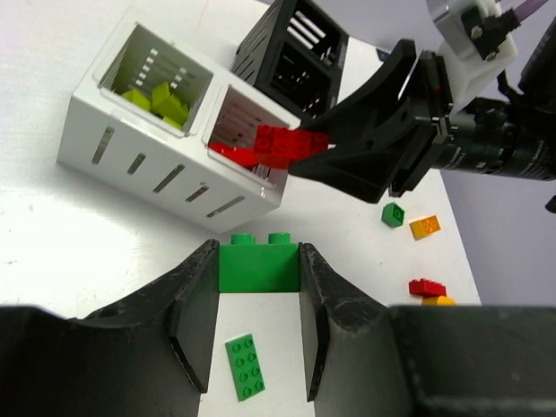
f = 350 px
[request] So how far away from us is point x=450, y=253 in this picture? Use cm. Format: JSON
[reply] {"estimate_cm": 73.0}
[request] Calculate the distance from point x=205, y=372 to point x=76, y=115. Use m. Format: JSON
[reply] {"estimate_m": 0.238}
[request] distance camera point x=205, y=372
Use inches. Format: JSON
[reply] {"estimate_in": 4.3}
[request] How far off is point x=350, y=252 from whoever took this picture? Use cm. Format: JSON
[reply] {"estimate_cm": 55.5}
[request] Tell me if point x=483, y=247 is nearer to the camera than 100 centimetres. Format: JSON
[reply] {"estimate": true}
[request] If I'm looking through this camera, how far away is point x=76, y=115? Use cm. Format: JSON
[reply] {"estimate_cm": 26.5}
